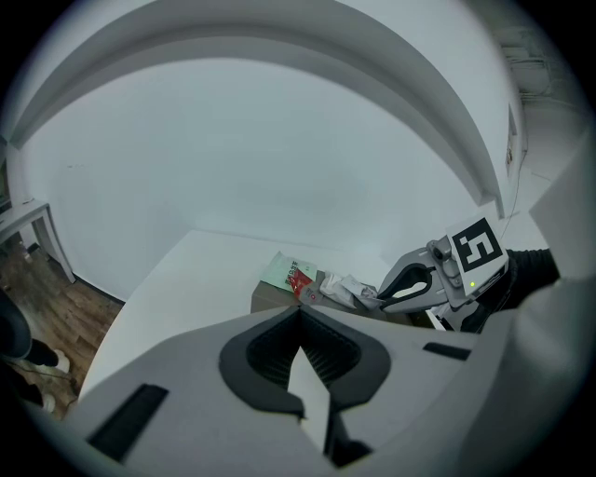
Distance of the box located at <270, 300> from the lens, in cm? Its depth is about 20.4 centimeters.
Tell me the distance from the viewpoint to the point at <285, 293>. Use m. The depth is 0.222 meters.
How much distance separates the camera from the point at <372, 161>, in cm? 41.8 centimeters.
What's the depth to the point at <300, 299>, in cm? Around 21.7 centimeters.
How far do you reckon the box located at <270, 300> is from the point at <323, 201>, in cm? They're about 36.3 centimeters apart.
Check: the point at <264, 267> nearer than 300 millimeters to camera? no
